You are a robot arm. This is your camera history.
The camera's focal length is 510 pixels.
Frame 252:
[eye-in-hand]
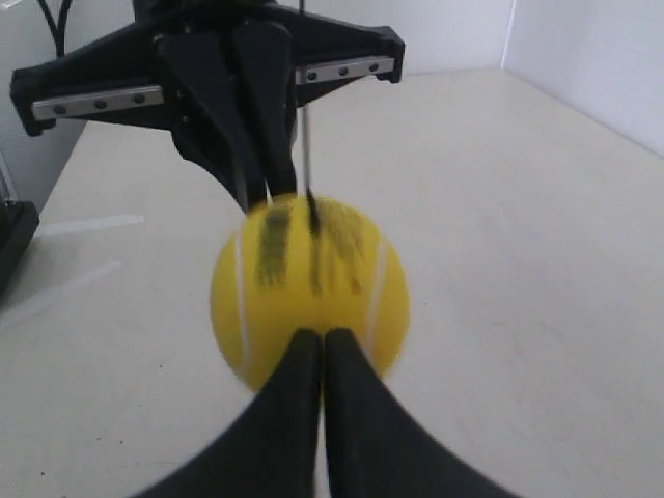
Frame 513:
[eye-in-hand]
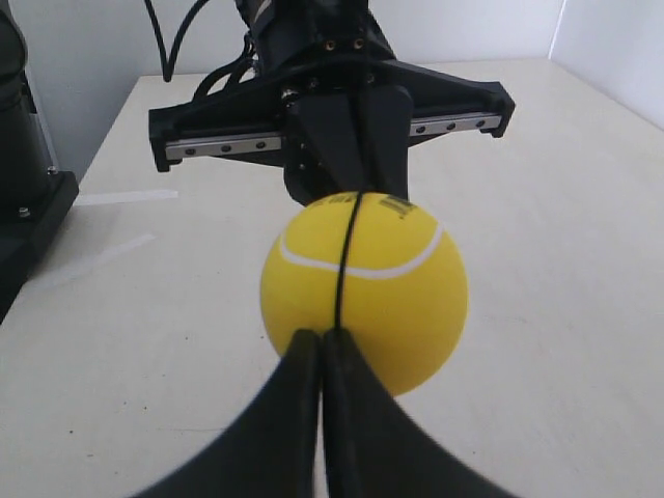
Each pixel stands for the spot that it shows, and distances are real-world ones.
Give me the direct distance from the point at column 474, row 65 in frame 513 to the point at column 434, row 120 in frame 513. 71.7 centimetres.
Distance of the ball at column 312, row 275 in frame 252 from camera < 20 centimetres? Yes.
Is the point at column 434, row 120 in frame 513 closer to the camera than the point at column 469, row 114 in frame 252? Yes.
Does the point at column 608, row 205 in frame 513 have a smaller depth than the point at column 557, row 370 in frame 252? No.
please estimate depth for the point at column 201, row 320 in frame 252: 39.0 centimetres.
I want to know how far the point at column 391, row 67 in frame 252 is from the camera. 24.1 centimetres.
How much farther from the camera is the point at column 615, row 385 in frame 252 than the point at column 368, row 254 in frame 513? 20.8 centimetres.
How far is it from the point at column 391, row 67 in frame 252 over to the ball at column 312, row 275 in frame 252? 15.4 centimetres.
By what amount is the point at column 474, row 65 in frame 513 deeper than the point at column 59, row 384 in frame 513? 53.7 centimetres.
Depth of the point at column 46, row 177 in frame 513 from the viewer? 44.5 centimetres.
